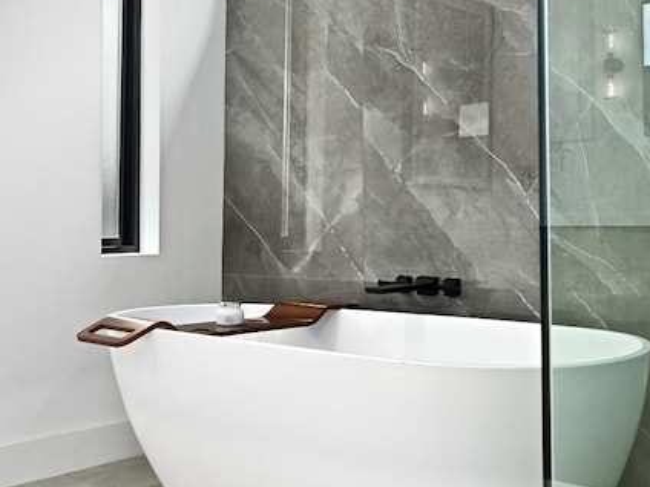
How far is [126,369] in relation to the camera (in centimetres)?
249

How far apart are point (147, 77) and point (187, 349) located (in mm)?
1546

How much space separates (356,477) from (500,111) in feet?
4.44

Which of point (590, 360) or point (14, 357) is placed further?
point (14, 357)

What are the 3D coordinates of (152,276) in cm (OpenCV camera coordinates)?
(-70, 13, 338)

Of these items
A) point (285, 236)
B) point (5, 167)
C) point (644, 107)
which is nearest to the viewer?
point (644, 107)

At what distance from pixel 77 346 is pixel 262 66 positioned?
137cm

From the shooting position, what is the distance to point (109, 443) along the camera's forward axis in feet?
10.5

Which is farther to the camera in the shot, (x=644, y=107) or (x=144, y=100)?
(x=144, y=100)

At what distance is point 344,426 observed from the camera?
1.95 metres

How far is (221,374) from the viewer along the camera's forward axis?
220 centimetres

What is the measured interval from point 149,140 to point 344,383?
1.84 m

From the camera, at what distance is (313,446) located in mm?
2014

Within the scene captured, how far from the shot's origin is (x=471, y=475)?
1.80 metres

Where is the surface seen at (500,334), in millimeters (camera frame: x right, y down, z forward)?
(530, 275, 2510)

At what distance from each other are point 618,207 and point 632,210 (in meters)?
0.02

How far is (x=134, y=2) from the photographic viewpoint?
3.46 m

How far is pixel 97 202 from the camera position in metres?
3.16

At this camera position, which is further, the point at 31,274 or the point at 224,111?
the point at 224,111

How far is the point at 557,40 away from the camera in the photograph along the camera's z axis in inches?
54.0

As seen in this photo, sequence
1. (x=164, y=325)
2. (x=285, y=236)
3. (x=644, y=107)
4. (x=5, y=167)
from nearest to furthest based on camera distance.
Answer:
(x=644, y=107) < (x=164, y=325) < (x=5, y=167) < (x=285, y=236)

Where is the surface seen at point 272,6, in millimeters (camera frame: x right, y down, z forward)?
(-223, -999, 3502)

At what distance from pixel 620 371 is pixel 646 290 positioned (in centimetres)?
14
